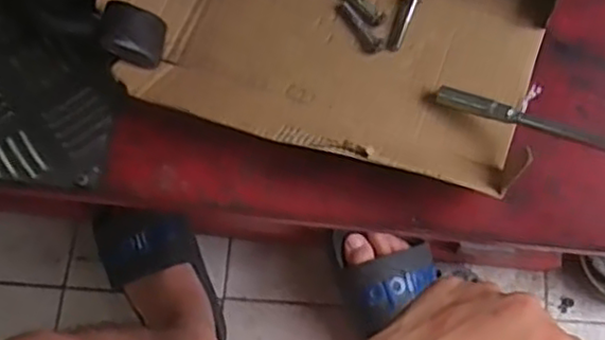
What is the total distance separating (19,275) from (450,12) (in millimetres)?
666

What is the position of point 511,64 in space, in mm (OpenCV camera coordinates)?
(131, -66, 428)

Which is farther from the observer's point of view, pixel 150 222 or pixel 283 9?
pixel 150 222

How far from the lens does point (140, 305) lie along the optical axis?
77.8cm

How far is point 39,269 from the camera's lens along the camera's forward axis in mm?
883

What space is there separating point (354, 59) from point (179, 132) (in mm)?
117

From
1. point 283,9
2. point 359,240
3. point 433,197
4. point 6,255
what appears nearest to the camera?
point 433,197

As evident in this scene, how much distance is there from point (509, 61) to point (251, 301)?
1.713ft

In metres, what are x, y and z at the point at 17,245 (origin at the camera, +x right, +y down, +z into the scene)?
(-0.353, 0.093, 0.893)

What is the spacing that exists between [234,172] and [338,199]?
0.064 meters

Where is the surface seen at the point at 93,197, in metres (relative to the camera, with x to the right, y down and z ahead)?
(-0.125, 0.016, 0.428)

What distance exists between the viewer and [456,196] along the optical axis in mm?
409

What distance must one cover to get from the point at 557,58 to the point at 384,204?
0.477 ft

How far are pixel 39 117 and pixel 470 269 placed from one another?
0.571 m

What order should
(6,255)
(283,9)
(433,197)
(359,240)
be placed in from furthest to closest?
(6,255) → (359,240) → (283,9) → (433,197)

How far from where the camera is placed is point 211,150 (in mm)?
421

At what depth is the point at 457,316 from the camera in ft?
1.099

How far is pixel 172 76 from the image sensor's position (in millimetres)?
427

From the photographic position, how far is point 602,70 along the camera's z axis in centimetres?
42.8

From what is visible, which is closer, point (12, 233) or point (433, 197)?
point (433, 197)

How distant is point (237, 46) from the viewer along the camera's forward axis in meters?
0.444

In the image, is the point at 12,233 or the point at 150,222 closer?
the point at 150,222

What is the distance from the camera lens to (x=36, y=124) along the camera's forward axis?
436 mm
